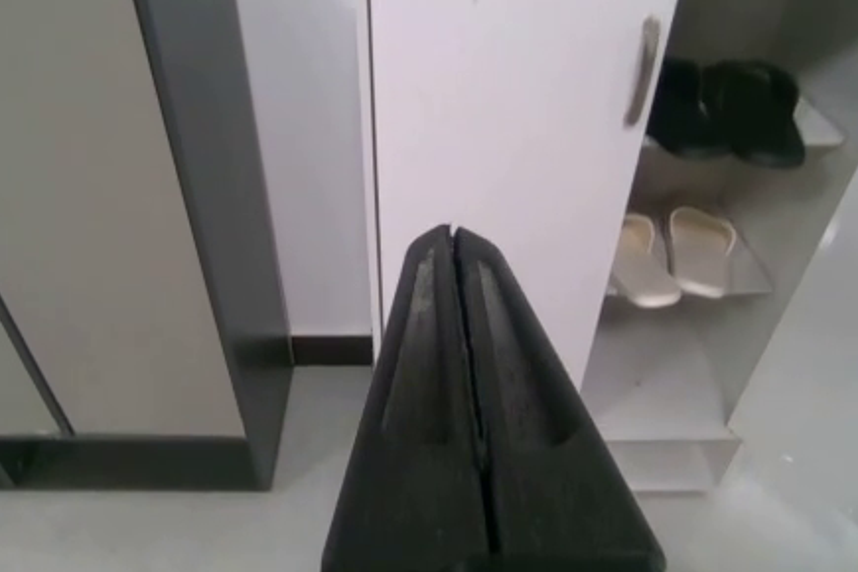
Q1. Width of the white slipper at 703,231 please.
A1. 7.3cm.

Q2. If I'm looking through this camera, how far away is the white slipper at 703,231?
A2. 80.6cm.

